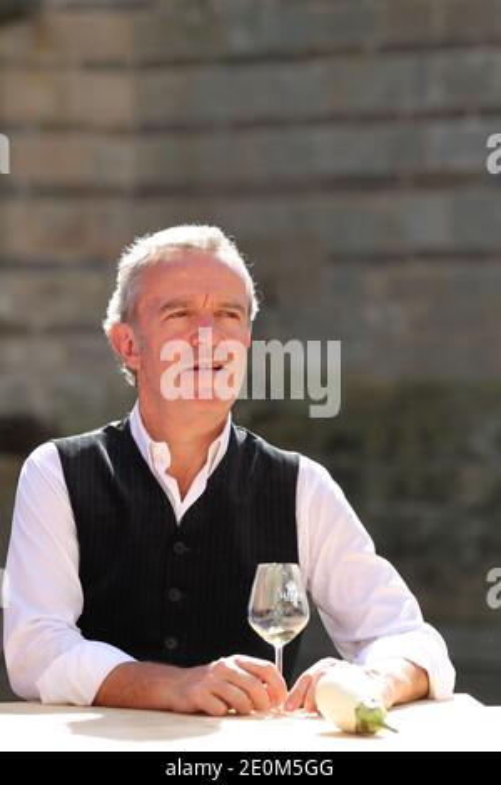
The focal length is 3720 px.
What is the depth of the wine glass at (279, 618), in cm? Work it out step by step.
Opposite edges: (281, 563), (281, 673)
Actual size ~ 15.0 cm
Size in pixels = 673 - 563 = 110 px
Depth = focal length * actual size / size in pixels = 3720 * 15.0 / 110 = 507.3 cm
